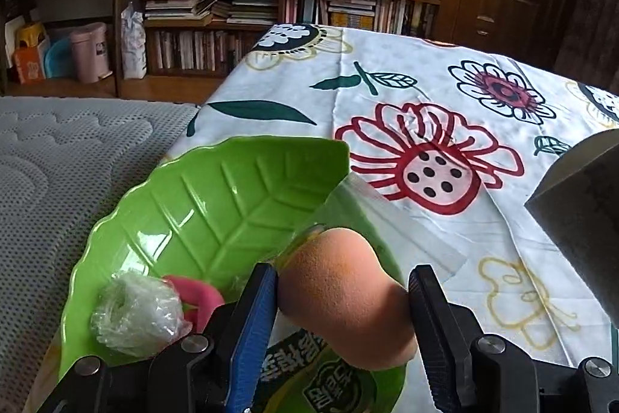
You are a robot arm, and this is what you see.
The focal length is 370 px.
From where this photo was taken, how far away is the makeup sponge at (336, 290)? about 11 cm
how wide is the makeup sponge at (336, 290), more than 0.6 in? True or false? true
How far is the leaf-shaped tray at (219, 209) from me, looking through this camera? about 24 cm
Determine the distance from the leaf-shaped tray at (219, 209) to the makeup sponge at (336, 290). about 16 cm
